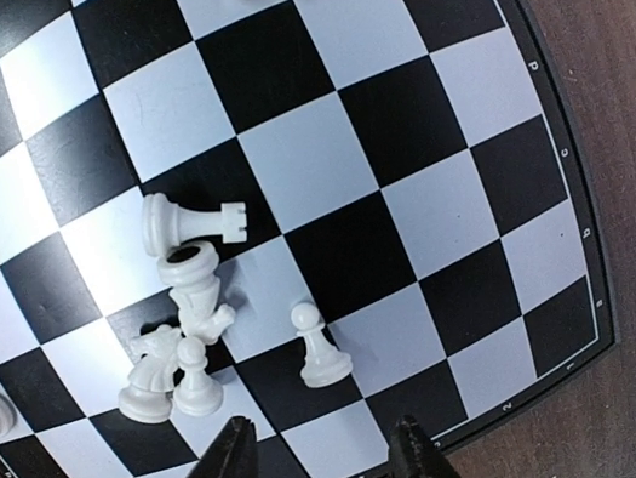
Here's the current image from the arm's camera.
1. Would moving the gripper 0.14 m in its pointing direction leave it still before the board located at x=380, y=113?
No.
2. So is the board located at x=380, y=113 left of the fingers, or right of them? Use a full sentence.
The board located at x=380, y=113 is positioned to the gripper's right.
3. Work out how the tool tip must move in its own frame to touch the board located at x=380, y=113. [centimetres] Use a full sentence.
It's 1.7 cm to the right, 6.7 cm up and 5.7 cm forward in the gripper's frame.
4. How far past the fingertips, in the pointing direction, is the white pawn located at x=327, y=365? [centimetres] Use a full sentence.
Along where the gripper points, the separation between its tips and the white pawn located at x=327, y=365 is 2.4 cm.
